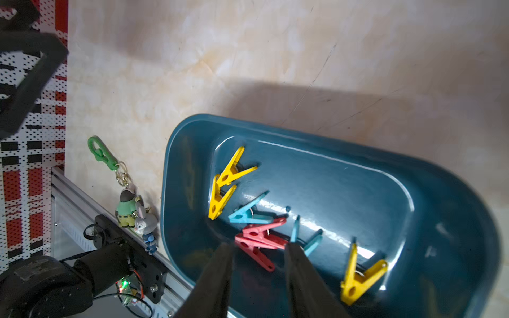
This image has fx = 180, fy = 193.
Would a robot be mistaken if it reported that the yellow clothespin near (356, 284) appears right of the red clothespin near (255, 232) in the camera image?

no

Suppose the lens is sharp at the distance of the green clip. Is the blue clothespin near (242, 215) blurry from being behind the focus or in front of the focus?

in front of the focus

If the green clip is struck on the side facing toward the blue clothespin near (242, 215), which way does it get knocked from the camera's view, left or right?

left

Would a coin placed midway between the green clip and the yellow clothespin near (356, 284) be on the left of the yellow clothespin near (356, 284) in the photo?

yes

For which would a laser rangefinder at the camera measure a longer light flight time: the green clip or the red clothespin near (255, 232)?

the green clip

